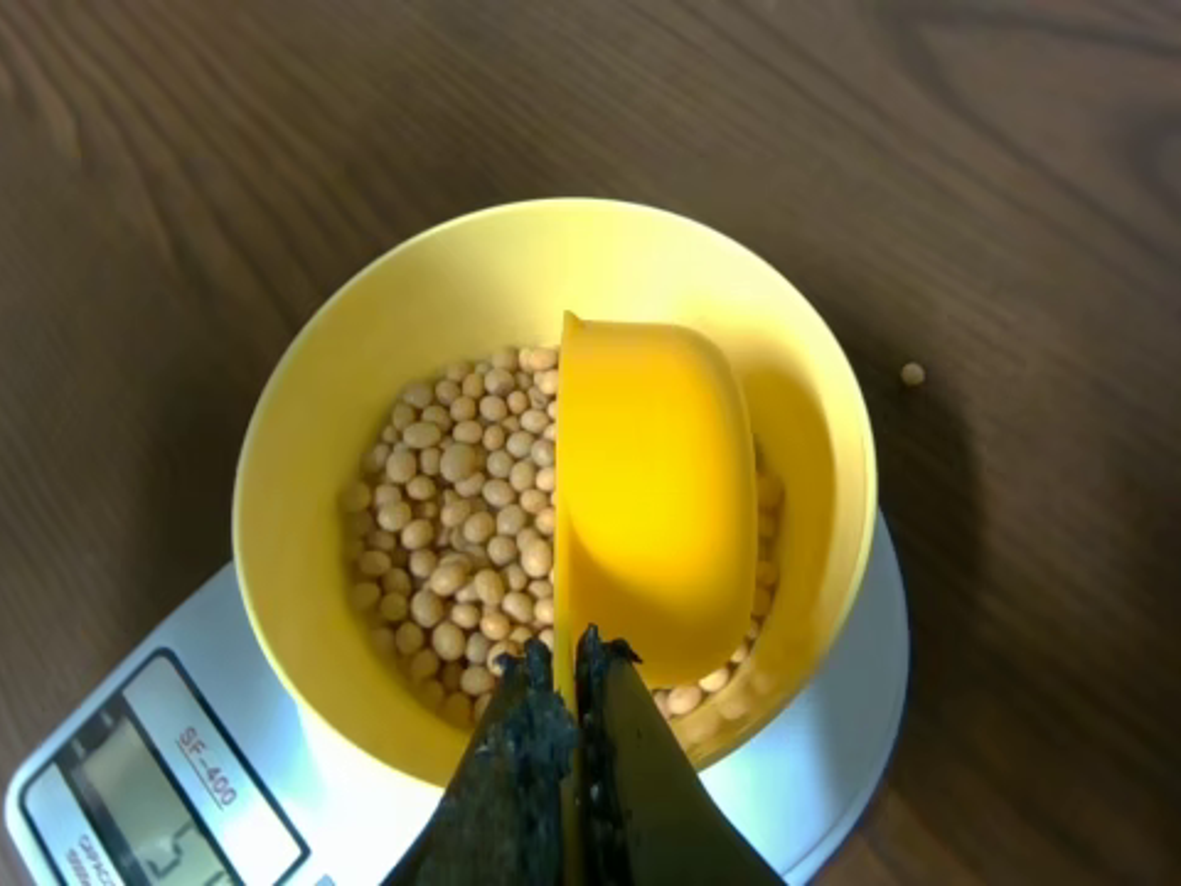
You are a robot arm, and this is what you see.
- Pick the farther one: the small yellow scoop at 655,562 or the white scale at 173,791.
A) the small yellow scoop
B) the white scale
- B
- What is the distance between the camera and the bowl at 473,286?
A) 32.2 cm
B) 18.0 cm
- B
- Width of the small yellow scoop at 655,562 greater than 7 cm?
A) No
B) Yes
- A
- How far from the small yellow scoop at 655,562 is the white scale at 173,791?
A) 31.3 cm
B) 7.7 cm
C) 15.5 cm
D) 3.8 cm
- C
